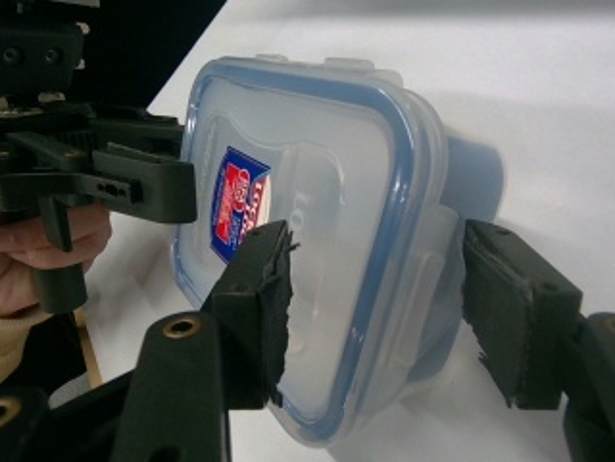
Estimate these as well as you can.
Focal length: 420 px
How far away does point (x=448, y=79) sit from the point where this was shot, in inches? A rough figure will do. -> Approximately 7 in
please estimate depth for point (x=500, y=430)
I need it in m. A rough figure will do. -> Approximately 0.11 m
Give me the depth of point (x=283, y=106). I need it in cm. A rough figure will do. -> Approximately 13 cm
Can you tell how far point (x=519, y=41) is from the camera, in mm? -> Approximately 169 mm
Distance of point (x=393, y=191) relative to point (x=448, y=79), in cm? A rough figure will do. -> Approximately 13 cm
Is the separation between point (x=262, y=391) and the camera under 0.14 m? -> Yes
